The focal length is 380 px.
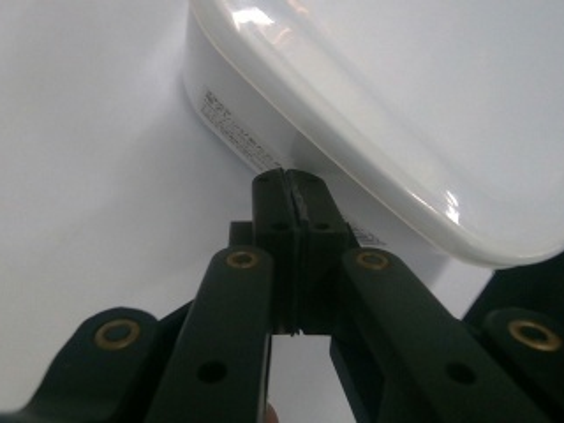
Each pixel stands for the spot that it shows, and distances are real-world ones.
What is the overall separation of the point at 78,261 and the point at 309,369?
0.092 metres

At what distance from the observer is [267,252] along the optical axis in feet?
0.258

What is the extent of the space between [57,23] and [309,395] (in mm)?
165

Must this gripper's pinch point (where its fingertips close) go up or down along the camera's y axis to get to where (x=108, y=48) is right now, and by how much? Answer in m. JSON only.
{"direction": "up", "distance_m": 0.056}

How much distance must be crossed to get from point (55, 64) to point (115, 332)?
0.113 m

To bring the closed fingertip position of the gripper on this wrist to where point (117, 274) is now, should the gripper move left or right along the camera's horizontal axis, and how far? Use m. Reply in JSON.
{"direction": "left", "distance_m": 0.055}

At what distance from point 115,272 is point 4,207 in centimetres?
4.1

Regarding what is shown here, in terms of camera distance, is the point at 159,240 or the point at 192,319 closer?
the point at 192,319

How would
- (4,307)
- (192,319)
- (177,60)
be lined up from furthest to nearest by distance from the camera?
(177,60) > (4,307) > (192,319)

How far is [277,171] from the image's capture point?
117 millimetres

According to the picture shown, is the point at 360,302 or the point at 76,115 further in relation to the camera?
the point at 76,115

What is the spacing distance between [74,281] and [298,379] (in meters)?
0.088

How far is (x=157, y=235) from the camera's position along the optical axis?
0.134 m

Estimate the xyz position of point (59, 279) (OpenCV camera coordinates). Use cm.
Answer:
(-7.3, 2.2, 12.1)

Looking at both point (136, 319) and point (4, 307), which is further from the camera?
point (4, 307)

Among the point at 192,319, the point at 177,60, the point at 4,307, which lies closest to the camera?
the point at 192,319

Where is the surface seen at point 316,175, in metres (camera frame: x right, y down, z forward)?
(0.010, -0.011, 0.116)

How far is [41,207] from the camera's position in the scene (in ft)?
0.401

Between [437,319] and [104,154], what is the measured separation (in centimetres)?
11.8

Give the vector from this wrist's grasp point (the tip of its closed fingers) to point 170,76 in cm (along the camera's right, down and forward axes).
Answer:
(-4.1, -4.7, 3.7)

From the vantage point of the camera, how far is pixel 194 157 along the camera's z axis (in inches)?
5.67

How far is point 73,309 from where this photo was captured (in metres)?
0.121

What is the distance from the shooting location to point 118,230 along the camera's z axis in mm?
130

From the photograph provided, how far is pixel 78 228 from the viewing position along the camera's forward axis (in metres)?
0.125

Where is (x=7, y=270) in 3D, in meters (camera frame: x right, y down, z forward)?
(-0.088, 0.019, 0.116)

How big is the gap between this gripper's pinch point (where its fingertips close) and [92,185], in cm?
6.8

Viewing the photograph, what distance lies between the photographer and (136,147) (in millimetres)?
136
